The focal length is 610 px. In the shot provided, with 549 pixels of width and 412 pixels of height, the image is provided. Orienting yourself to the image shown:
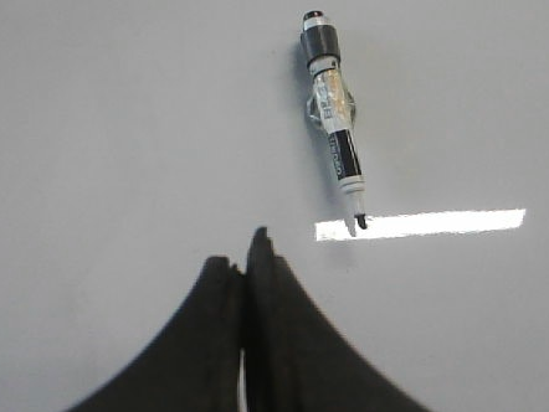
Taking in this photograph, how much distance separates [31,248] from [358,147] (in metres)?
0.214

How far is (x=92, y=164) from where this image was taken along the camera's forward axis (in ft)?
1.263

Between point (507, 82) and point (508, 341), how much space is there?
0.156m

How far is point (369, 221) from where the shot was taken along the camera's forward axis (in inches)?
14.77

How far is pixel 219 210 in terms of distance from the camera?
0.378 meters

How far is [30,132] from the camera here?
39.0 centimetres

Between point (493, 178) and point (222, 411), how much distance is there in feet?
1.111

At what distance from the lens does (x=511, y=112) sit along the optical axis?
15.05 inches

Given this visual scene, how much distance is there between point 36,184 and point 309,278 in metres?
0.183

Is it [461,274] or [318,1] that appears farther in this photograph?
[318,1]

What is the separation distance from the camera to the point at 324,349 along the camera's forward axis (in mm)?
90

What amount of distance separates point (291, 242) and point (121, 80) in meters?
0.154

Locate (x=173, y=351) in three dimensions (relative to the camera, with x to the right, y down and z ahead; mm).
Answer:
(-14, 20, 85)

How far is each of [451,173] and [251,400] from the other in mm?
293

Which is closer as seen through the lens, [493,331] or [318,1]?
[493,331]

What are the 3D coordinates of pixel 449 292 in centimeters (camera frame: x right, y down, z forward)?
(10.2, 5.0, 36.8)

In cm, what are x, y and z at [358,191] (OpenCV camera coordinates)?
(4.8, -0.8, 35.4)

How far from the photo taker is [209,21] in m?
0.397

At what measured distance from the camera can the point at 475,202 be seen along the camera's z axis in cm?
37.5

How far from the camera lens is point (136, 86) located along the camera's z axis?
39.2 cm
